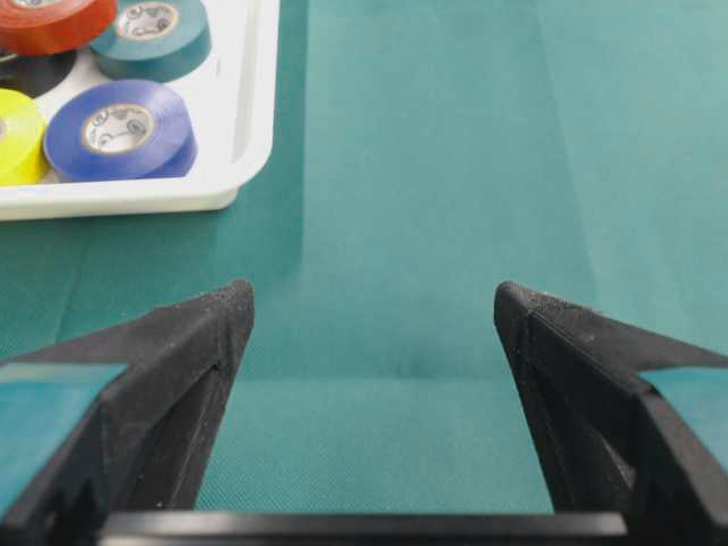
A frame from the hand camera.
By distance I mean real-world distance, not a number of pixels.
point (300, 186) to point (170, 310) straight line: 10 inches
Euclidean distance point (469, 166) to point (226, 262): 5 inches
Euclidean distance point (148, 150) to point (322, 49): 5 inches
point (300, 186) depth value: 15 inches
